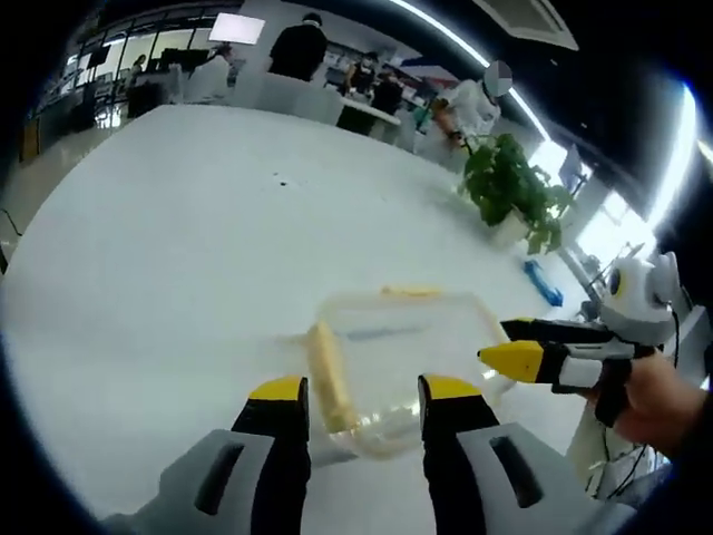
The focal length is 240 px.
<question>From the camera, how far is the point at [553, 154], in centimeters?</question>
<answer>376 centimetres</answer>
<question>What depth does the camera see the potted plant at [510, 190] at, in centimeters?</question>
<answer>49 centimetres</answer>
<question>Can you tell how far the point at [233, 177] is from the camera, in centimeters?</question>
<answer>32 centimetres</answer>
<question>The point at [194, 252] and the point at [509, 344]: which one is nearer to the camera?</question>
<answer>The point at [509, 344]</answer>
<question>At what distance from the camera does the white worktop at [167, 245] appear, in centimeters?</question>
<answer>19 centimetres</answer>
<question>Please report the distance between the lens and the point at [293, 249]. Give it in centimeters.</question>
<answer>27 centimetres</answer>
